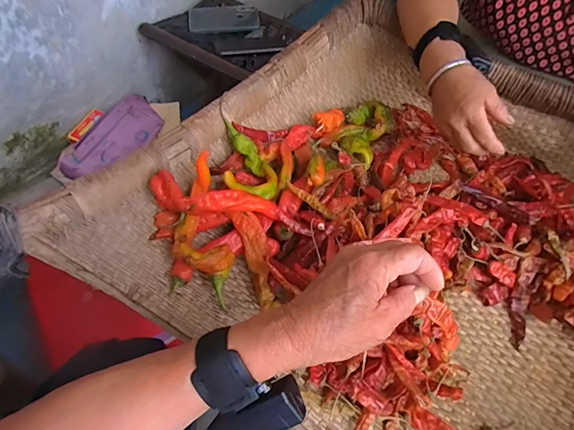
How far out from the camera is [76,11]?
678 millimetres

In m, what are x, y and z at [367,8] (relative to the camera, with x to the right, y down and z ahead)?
(0.132, -0.339, 0.614)

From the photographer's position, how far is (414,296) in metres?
0.283

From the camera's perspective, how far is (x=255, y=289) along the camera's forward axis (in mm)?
435

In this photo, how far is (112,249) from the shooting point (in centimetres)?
41.4

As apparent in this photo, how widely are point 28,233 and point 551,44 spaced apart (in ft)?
2.549

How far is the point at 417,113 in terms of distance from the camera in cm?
64.4

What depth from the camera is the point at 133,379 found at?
0.247 meters

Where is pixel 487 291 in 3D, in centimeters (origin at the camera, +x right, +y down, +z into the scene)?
(23.8, 9.1, 44.4)

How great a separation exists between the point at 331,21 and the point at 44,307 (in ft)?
2.351

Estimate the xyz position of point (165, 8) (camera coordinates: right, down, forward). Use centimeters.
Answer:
(-27.9, -47.6, 86.3)

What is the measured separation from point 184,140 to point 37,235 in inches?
7.40

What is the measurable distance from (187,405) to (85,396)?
2.59 inches

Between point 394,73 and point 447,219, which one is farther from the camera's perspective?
point 394,73

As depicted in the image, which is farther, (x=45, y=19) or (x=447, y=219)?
(x=45, y=19)

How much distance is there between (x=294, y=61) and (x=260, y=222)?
0.855 feet

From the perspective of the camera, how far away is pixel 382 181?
52.0 centimetres

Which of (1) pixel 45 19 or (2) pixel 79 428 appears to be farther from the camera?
(1) pixel 45 19

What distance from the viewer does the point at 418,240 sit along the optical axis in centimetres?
42.5

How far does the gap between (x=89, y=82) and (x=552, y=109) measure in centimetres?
86.5

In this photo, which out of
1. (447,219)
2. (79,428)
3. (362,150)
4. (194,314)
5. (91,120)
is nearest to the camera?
(79,428)

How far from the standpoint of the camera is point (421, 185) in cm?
52.2

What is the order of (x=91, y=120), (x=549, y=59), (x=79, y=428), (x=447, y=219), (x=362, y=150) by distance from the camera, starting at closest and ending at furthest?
1. (x=79, y=428)
2. (x=447, y=219)
3. (x=362, y=150)
4. (x=549, y=59)
5. (x=91, y=120)
